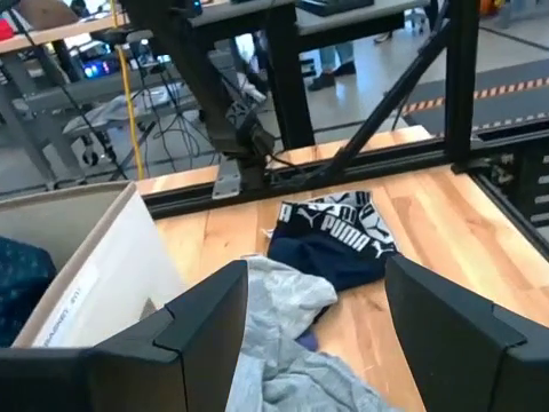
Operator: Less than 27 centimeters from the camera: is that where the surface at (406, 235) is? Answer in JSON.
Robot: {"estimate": false}
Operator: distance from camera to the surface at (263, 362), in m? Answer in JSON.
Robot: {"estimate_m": 0.338}
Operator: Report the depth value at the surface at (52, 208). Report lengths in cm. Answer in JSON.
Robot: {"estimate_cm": 39.4}
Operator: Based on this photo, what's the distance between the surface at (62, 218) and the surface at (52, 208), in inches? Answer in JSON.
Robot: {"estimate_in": 0.5}
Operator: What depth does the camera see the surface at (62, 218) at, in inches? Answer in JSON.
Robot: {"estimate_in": 15.6}
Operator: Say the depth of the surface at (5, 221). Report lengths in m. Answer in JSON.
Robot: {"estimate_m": 0.403}
